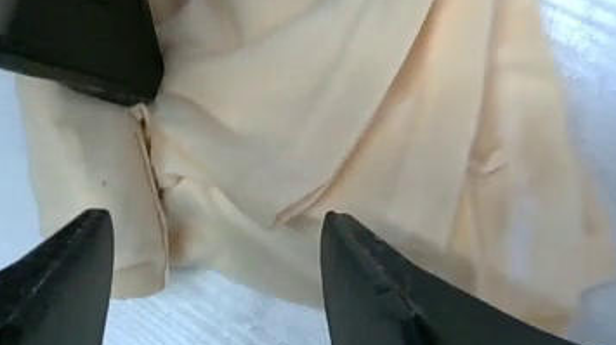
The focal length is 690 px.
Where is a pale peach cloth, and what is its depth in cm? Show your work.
Pixel: (361, 71)
Opposite edges: (31, 165), (567, 116)
Size in the image = sqrt((567 - 31)**2 + (165 - 116)**2) = 538 px
Real size ~ 15.7 cm
Depth = focal length * real size / size in the image = 690 * 15.7 / 538 = 20.1 cm
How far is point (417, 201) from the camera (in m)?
0.188
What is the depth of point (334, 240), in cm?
13.4
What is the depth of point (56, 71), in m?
0.159
